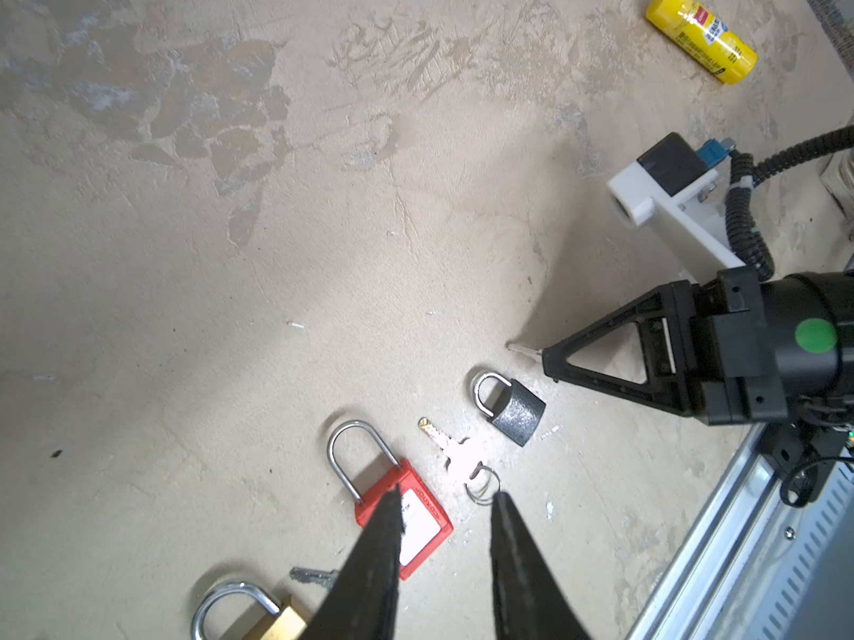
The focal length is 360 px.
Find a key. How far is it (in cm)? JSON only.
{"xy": [466, 454], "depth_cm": 23.4}
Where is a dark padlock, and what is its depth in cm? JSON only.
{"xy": [516, 412], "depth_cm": 23.4}
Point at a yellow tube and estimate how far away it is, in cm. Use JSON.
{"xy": [701, 25], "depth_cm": 28.4}
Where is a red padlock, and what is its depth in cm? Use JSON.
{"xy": [427, 523], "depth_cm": 20.6}
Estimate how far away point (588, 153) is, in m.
0.275
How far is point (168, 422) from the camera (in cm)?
19.1
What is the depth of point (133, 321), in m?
0.190
